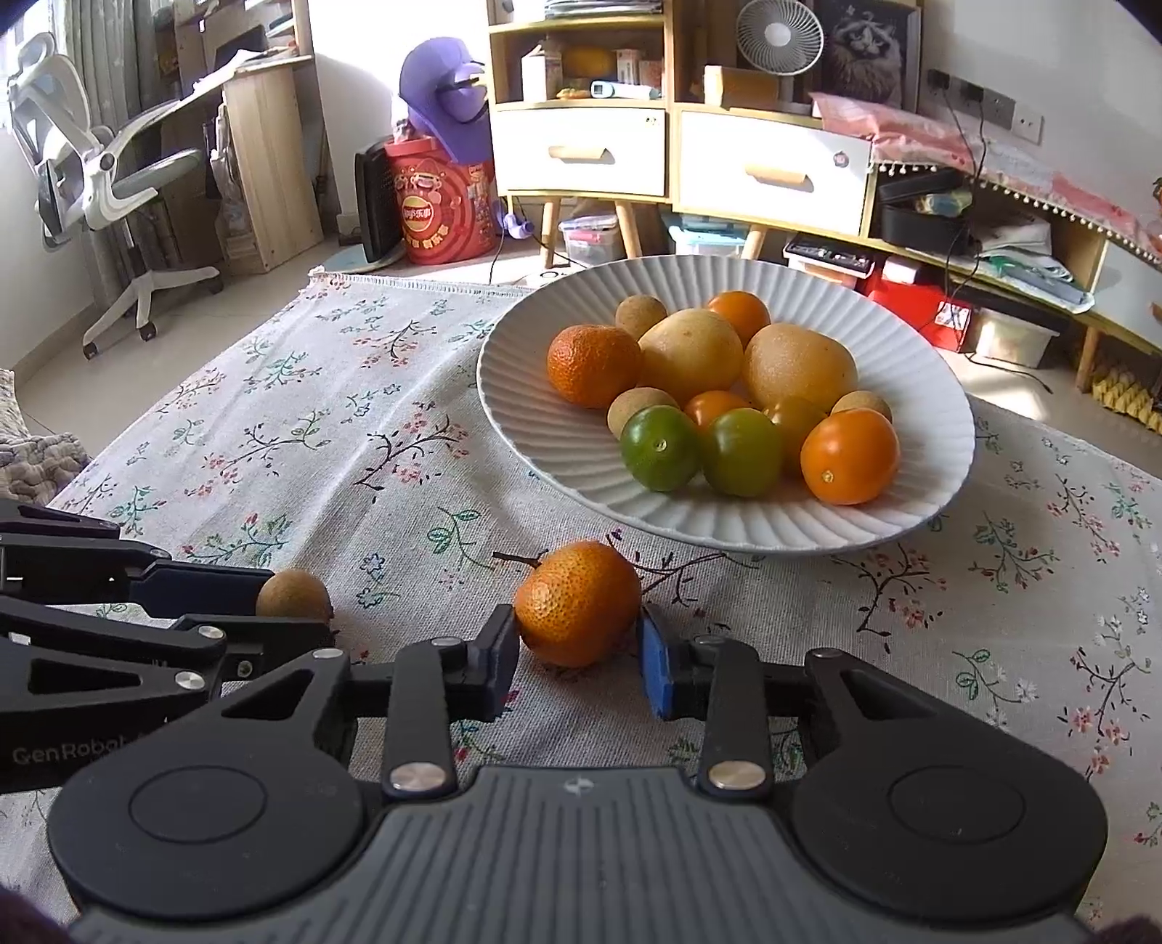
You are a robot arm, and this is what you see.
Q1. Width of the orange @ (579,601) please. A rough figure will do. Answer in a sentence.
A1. From the image, the width of the orange @ (579,601) is estimated at 0.03m.

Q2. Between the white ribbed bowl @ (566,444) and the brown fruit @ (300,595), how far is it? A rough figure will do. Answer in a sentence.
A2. From the brown fruit @ (300,595) to the white ribbed bowl @ (566,444) it is 0.10m.

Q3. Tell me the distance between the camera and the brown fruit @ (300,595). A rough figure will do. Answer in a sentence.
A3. From the lens, the brown fruit @ (300,595) is about 0.15m away.

